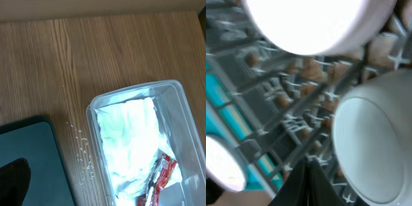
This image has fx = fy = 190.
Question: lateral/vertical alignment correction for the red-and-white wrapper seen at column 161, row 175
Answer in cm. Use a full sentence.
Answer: To center the red-and-white wrapper seen at column 161, row 175 on the tool axis, the gripper moves 8.8 cm to the right and 24.1 cm down.

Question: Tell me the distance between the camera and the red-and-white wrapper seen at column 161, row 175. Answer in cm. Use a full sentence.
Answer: From where the picture was taken, the red-and-white wrapper seen at column 161, row 175 is about 39.8 cm away.

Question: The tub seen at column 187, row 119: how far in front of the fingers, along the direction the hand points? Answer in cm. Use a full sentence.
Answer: Depth-wise, along the approach, the tub seen at column 187, row 119 lies in front of the fingers by 24.4 cm.

